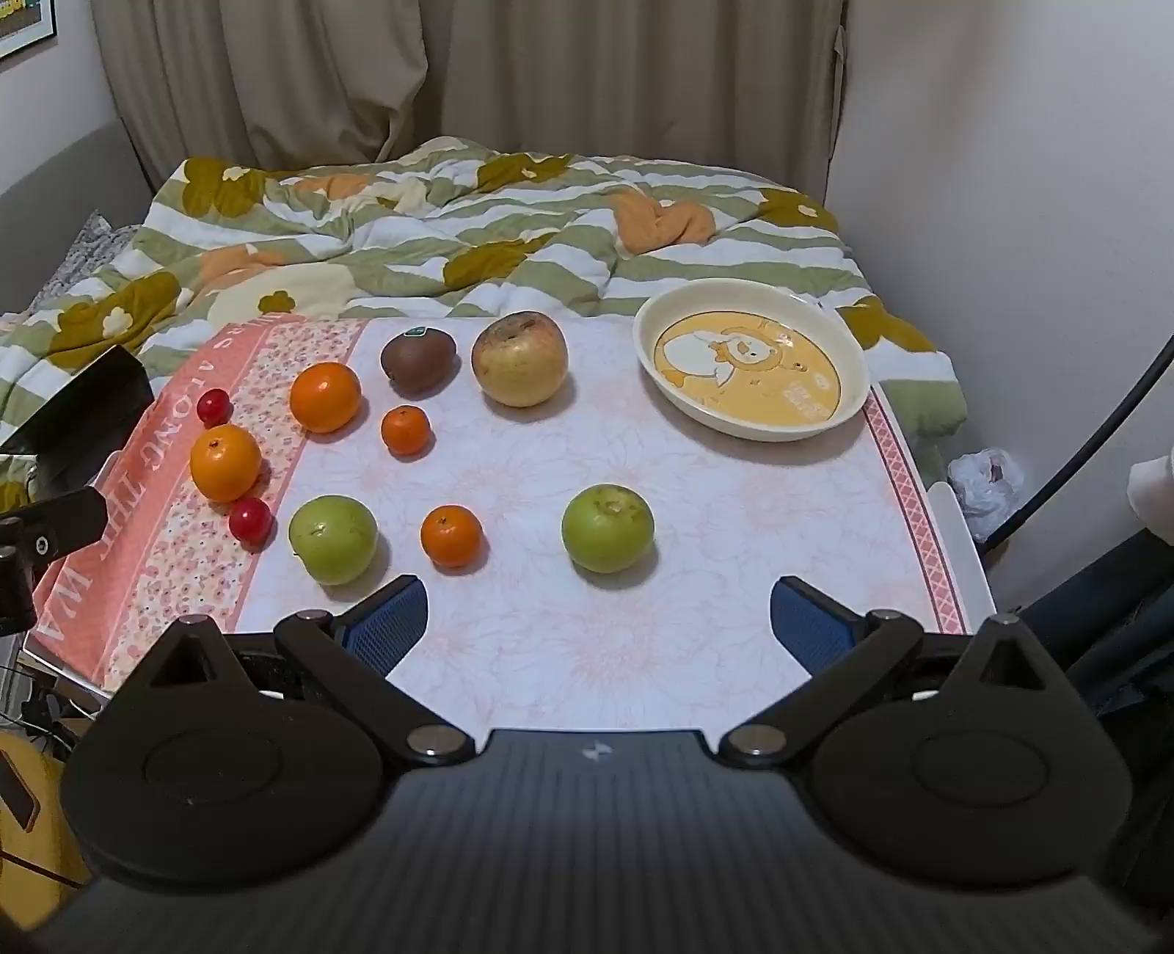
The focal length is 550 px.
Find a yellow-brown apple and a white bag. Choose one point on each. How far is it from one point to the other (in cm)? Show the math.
Yellow-brown apple: at (519, 358), depth ≈ 37.8 cm
White bag: at (984, 481), depth ≈ 71.9 cm
Gap in the image plane ≈ 68.8 cm
Depth gap = 71.9 - 37.8 = 34.1 cm
Straight-line distance = √(gap in the image plane² + depth gap²) = √(68.8² + 34.1²) = 76.8 cm
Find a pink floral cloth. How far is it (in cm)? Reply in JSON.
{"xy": [557, 646], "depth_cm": 29.6}
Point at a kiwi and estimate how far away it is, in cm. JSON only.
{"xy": [416, 360], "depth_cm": 40.9}
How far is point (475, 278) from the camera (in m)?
0.872
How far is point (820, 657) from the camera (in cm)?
10.6
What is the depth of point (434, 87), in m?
1.209
